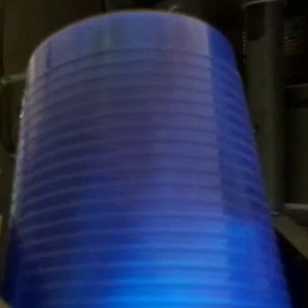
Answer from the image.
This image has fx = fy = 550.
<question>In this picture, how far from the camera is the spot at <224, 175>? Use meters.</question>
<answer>0.14 m</answer>
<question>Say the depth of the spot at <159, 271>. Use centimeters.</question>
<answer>12 cm</answer>
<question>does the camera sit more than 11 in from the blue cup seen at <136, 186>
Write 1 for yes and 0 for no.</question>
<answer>0</answer>
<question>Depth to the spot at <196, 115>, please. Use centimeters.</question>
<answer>15 cm</answer>
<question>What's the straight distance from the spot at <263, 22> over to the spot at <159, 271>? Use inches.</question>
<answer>28 in</answer>
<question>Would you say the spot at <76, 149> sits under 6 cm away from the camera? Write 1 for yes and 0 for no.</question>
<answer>0</answer>
